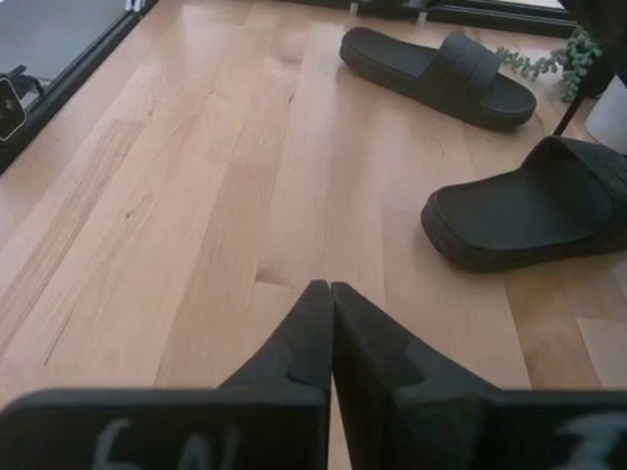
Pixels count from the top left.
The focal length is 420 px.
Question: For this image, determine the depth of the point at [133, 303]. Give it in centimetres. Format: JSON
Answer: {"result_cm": 28.1}

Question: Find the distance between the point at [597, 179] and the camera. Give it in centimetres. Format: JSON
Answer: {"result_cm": 33.8}

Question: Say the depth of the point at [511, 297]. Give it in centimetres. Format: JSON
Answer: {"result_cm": 32.2}

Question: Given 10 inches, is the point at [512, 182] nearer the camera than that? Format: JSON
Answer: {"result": false}

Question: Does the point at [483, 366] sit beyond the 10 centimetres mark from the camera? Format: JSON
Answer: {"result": true}

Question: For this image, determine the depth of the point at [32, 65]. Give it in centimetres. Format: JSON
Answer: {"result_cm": 200.7}

